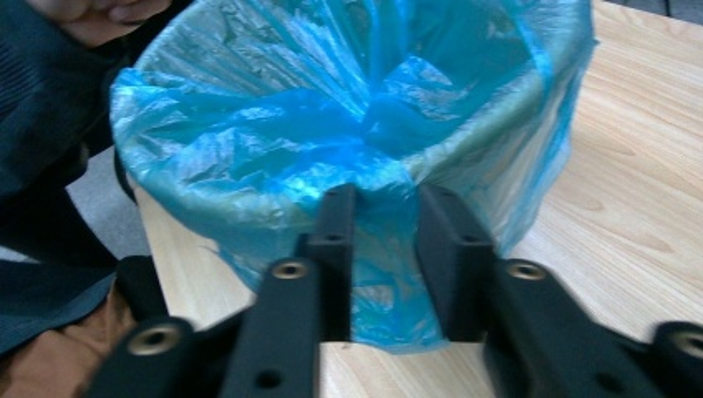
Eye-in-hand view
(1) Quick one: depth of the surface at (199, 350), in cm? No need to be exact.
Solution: The depth is 6 cm.
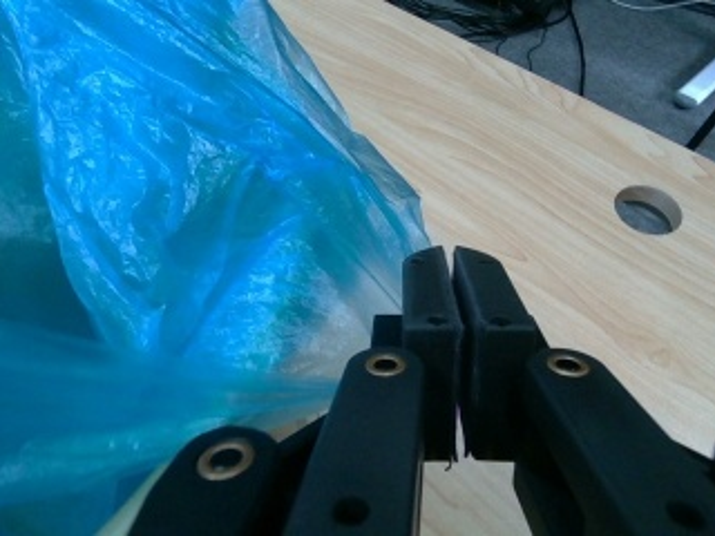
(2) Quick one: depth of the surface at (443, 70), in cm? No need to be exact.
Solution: The depth is 47 cm.
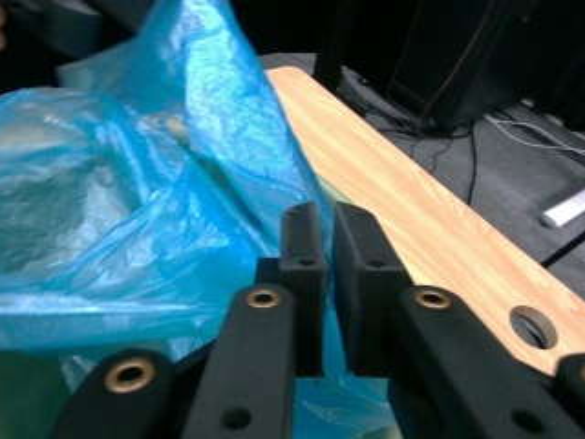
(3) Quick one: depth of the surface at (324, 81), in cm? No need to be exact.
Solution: The depth is 166 cm.
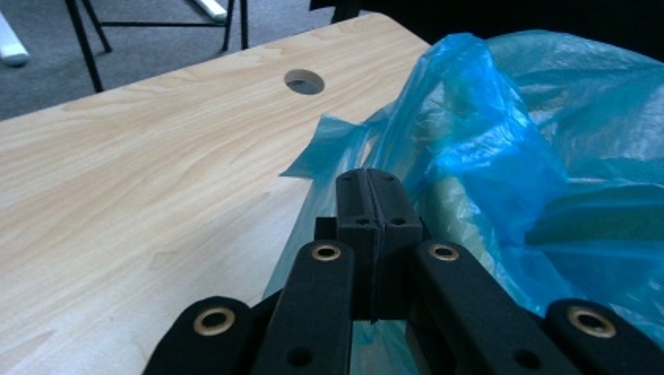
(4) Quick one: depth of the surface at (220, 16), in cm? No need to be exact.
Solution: The depth is 144 cm.
